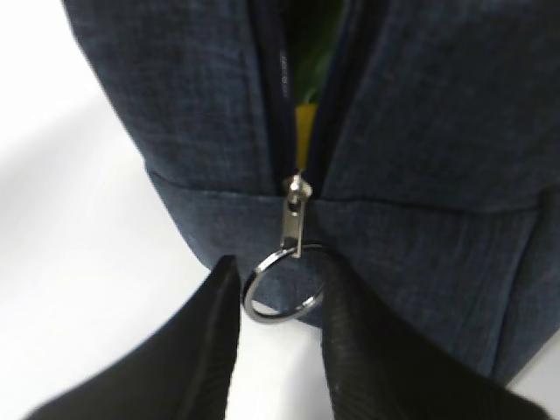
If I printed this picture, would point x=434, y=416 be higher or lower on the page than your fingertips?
Lower.

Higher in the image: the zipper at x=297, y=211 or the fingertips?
The zipper at x=297, y=211.

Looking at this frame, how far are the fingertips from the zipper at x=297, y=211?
About 1.0 inches.

